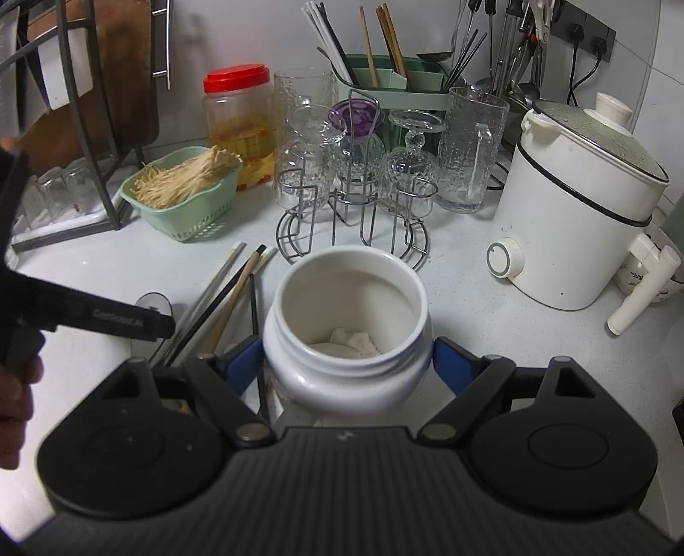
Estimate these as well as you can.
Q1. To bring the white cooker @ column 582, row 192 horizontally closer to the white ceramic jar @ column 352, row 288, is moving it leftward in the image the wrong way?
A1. No.

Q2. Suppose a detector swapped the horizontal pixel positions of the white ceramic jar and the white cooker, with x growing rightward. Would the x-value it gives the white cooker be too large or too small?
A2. Too small.

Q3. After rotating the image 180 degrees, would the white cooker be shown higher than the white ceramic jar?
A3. No.

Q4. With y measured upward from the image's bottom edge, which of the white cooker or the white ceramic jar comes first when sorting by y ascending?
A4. The white ceramic jar.

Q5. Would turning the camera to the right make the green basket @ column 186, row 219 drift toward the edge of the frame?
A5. Yes.

